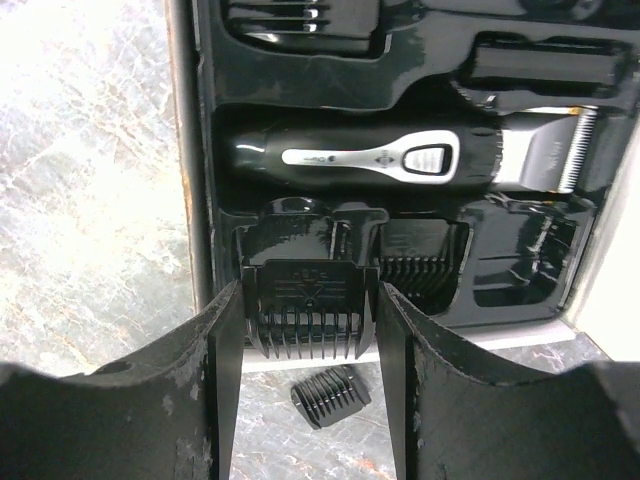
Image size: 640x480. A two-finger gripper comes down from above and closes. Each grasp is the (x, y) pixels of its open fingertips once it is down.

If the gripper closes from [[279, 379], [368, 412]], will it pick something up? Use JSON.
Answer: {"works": false, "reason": "slips"}

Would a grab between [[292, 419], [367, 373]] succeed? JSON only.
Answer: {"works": true}

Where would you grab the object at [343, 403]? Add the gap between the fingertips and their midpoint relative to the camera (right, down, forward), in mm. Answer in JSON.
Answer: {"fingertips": [[286, 415], [368, 378]], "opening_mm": 67, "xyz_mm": [7, 115, 288]}

